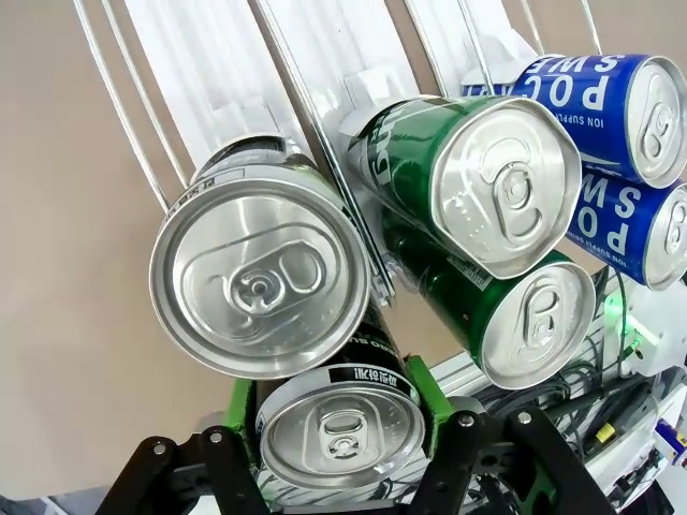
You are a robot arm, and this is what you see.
[INFO] the green can at <532, 326> camera distance: 118 mm
[INFO] Euclidean distance the green can at <532, 326> to the black can at <340, 429>: 71 mm
[INFO] camera distance the point at <541, 238> minus the point at <183, 217>: 24 mm
[INFO] the black can at <340, 429> camera depth: 108 mm
[INFO] range to the point at <365, 32>: 195 mm
[INFO] lens-to-point at <519, 104> distance: 92 mm
